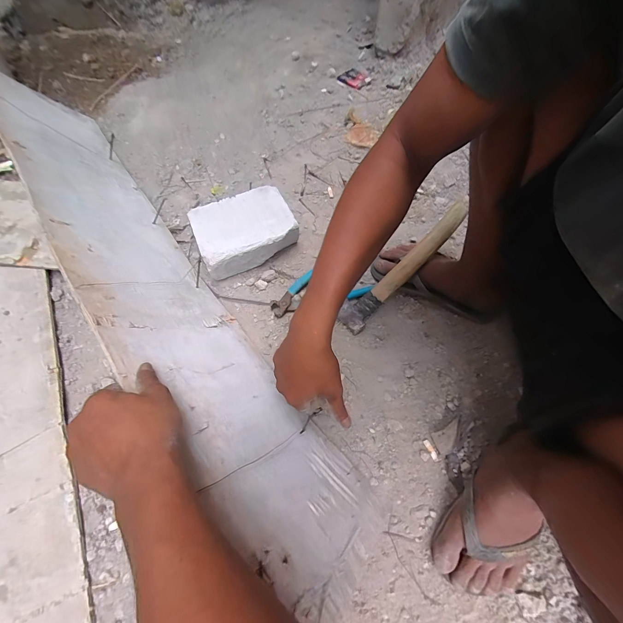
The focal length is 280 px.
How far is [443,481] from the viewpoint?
428 mm

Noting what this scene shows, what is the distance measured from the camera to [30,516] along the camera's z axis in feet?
1.325

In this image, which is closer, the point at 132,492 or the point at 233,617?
the point at 233,617

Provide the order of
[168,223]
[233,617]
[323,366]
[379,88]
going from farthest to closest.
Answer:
1. [379,88]
2. [168,223]
3. [323,366]
4. [233,617]

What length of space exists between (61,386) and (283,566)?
18.95 inches

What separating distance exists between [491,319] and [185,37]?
150.1 centimetres

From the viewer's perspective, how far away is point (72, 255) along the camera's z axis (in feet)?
1.287

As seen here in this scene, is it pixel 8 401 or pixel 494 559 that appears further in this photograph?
pixel 8 401

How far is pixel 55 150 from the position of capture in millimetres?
571

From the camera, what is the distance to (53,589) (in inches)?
14.53

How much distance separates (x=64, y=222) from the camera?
1.420 ft

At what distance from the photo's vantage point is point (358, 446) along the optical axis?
1.472 feet

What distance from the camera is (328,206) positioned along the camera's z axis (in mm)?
685

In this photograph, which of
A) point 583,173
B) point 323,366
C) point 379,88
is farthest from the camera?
point 379,88

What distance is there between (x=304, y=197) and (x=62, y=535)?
2.443ft

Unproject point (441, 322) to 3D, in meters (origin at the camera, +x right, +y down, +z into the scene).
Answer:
(0.250, 0.022, 0.547)

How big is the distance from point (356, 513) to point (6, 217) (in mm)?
931

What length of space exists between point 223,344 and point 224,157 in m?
0.574

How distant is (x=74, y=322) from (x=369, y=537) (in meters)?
0.631

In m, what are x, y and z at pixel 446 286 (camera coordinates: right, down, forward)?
(0.253, -0.047, 0.531)

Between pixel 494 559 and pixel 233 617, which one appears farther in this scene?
pixel 494 559

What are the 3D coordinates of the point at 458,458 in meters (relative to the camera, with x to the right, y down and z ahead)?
(0.224, 0.224, 0.432)

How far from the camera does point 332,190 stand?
71.0cm
